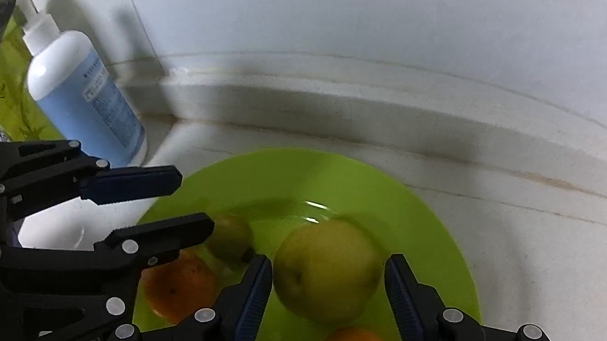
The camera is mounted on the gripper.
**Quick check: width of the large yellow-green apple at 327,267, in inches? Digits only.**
2

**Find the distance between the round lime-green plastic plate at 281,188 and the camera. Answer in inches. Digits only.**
7

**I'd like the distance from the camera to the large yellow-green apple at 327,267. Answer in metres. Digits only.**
0.11

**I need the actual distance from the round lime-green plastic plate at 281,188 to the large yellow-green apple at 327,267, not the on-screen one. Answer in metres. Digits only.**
0.08

